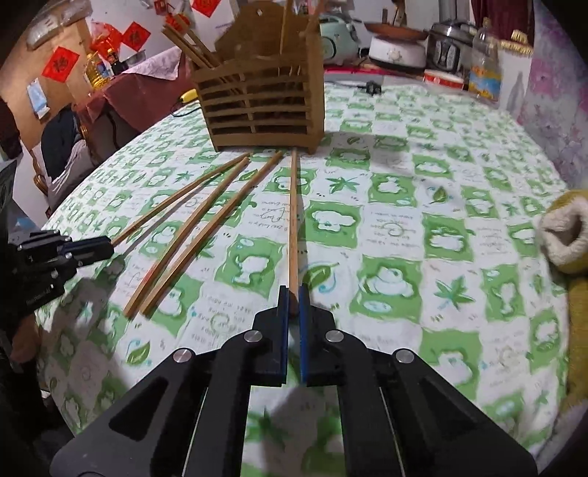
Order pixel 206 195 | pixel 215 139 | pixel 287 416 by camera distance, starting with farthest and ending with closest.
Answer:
pixel 215 139, pixel 206 195, pixel 287 416

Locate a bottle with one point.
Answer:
(485, 70)

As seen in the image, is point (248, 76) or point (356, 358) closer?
point (356, 358)

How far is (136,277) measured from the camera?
156 millimetres

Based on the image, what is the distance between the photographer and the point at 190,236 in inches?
7.02

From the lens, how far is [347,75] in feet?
1.94

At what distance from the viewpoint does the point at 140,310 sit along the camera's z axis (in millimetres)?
132

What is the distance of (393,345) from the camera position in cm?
10.4

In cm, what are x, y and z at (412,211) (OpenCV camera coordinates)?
(9.6, -1.9, 16.4)

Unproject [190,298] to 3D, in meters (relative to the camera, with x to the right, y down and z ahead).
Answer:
(-0.071, 0.044, 0.140)

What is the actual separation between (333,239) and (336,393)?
0.335ft

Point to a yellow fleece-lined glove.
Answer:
(565, 238)

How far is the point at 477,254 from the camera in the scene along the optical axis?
0.13m

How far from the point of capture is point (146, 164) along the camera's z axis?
0.30 m

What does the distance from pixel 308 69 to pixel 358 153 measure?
10.5cm

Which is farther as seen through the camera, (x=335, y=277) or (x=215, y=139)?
(x=215, y=139)

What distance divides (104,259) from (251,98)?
0.22 meters

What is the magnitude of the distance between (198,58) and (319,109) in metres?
0.16

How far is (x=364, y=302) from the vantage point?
0.12 m
